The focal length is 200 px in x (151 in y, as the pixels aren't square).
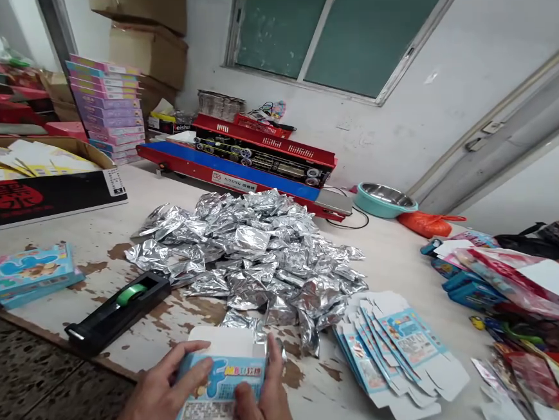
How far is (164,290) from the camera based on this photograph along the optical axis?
1.318 feet

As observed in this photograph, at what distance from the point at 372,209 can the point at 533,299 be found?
25.05 inches

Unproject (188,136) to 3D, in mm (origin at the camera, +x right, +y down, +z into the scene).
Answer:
(-550, -589, 1182)

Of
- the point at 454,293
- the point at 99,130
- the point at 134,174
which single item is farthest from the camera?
the point at 134,174

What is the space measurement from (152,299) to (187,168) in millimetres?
636

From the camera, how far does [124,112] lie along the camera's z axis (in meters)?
0.76

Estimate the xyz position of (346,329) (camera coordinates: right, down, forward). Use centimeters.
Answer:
(13.7, 32.2, 41.4)

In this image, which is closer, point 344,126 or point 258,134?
point 258,134

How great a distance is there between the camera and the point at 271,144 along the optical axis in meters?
0.83

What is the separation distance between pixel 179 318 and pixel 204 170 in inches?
25.05

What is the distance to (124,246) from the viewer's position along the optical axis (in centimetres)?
50.9

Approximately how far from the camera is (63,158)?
0.57 meters

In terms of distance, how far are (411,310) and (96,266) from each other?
74.4cm

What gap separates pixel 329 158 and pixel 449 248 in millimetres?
646

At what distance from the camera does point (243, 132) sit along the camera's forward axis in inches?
32.83

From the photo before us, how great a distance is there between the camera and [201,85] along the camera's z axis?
6.394ft

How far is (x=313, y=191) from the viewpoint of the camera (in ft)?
2.63

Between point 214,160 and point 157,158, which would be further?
point 214,160

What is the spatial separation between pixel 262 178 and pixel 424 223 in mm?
795

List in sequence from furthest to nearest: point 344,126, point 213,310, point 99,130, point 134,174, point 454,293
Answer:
1. point 344,126
2. point 134,174
3. point 99,130
4. point 454,293
5. point 213,310

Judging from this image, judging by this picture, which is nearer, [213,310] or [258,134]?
[213,310]

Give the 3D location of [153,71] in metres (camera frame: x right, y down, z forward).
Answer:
(-1.077, -1.581, 1.669)

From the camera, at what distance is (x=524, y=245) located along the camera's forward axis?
3.003 ft
